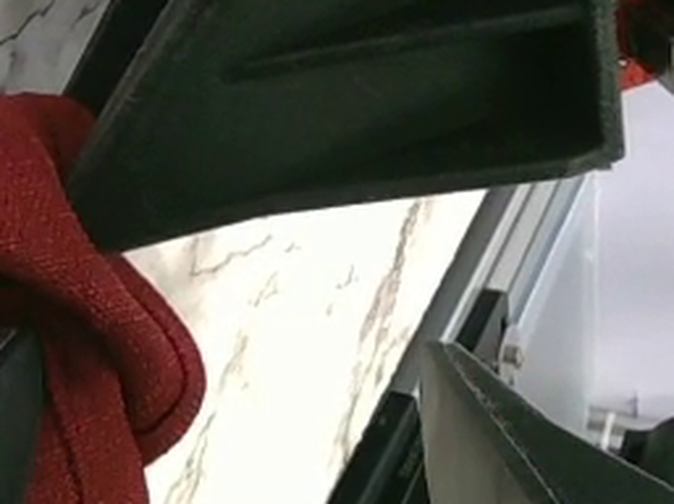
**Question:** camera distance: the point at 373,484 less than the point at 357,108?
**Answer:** No.

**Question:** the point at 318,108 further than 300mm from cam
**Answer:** No.

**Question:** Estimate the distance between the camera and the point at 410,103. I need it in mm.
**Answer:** 148

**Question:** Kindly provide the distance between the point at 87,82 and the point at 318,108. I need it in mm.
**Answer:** 47

